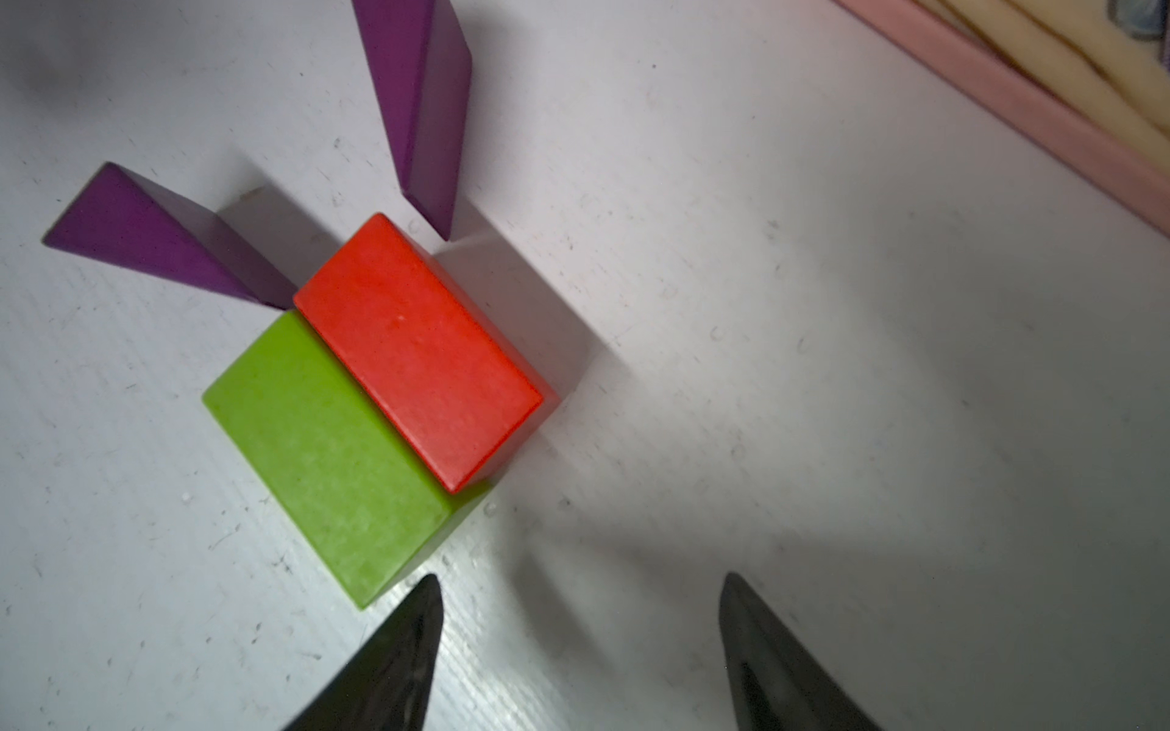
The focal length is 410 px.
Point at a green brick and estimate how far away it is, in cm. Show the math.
Pixel: (355, 488)
Endpoints: (237, 360), (429, 552)
Span in pixels = sqrt((429 - 237)**2 + (552 - 360)**2) = 272 px
Physical span ~ 6.2 cm
Distance from the camera = focal length * physical span / span in pixels = 410 * 6.2 / 272 = 9.3 cm
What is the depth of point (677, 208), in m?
0.124
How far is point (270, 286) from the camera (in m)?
0.113
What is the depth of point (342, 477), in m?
0.092
